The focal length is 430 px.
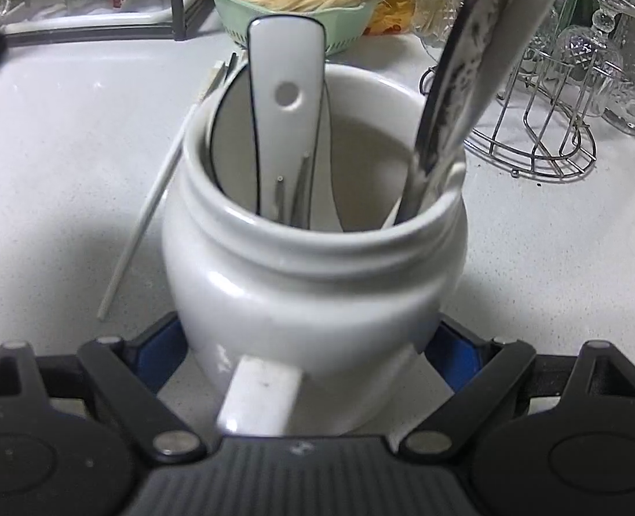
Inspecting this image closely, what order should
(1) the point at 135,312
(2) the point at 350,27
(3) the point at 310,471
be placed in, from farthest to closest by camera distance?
(2) the point at 350,27 → (1) the point at 135,312 → (3) the point at 310,471

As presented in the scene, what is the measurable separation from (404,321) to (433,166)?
3.3 centimetres

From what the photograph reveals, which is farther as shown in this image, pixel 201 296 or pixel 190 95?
pixel 190 95

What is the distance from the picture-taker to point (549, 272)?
9.20 inches

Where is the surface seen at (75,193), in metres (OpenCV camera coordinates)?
(-0.153, -0.038, 0.239)

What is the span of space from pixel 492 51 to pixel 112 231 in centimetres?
21.8

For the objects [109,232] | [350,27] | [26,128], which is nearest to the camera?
[109,232]

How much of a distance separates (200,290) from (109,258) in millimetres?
158

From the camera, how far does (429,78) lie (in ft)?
1.169

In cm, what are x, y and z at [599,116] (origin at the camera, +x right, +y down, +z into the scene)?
(27.4, -12.7, 33.1)

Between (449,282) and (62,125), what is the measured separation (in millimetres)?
313

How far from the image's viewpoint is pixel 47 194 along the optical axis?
236 millimetres

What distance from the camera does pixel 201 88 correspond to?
0.318 m

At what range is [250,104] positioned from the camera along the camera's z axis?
90mm

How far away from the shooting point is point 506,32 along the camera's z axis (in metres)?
0.066

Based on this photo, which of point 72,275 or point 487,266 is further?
point 487,266

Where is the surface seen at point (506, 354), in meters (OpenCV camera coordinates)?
(0.040, 0.021, 0.084)

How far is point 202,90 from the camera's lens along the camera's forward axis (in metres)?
0.312

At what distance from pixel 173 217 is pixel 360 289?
0.137 ft

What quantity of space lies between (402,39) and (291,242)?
418mm

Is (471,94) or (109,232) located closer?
(471,94)

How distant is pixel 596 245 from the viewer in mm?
251

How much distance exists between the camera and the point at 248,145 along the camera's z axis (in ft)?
0.312
